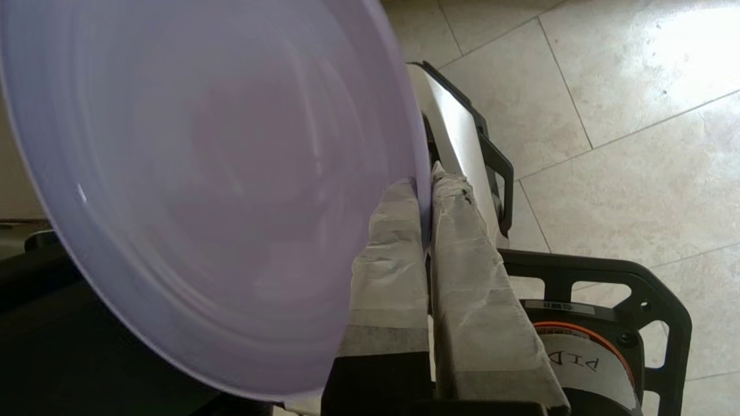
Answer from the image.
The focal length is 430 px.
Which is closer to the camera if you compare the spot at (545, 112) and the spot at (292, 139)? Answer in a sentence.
The nearer to the camera, of the spot at (545, 112) and the spot at (292, 139), is the spot at (292, 139).

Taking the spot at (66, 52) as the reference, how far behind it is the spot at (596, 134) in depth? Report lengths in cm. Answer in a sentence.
The range offset of the spot at (596, 134) beyond the spot at (66, 52) is 76.9 cm.

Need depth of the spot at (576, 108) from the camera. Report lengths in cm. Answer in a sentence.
The spot at (576, 108) has a depth from the camera of 94.4 cm.

